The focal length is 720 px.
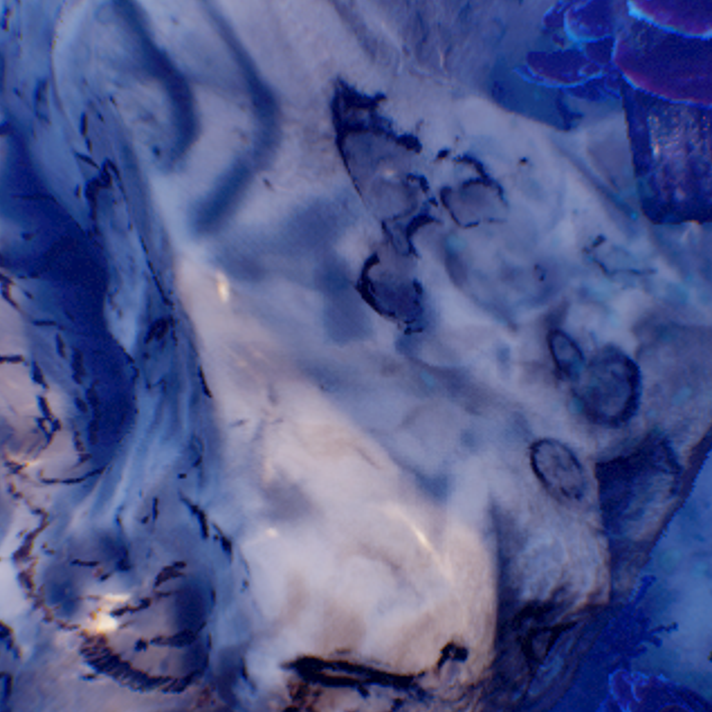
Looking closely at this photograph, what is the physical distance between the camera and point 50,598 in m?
3.63

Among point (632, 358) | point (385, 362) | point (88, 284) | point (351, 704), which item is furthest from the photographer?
point (88, 284)

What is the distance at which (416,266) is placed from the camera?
400cm

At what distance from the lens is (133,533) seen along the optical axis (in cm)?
366

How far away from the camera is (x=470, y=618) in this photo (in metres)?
2.98

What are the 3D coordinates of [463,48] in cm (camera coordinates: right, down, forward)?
(83, -224, 556)

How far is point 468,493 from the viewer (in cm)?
325

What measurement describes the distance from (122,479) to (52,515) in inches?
18.2

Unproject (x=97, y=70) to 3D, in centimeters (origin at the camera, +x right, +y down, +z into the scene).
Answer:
(-111, -122, 343)

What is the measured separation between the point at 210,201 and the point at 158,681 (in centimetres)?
222

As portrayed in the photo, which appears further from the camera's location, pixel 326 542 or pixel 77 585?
pixel 77 585

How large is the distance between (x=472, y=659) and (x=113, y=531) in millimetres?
1989

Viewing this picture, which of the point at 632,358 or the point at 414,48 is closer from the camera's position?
the point at 632,358

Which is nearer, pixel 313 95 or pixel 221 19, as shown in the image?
pixel 221 19

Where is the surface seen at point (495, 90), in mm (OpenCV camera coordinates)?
(1119, -2041, 5840)

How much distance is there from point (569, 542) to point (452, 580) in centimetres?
71

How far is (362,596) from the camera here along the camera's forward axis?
9.28 ft

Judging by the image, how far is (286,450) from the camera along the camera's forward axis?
3086 mm

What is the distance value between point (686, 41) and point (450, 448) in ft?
10.4

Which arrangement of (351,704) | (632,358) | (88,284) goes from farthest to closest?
(88,284)
(632,358)
(351,704)

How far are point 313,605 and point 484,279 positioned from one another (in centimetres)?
211

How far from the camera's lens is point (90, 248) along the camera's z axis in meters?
4.92

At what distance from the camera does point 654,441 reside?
4.03 metres
